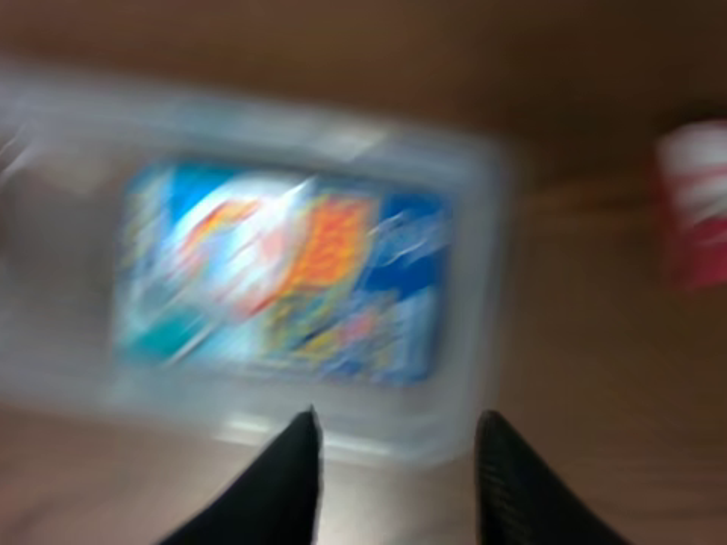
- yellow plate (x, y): Not found
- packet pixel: (282, 273)
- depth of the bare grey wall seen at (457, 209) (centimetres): Not visible
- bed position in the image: Not found
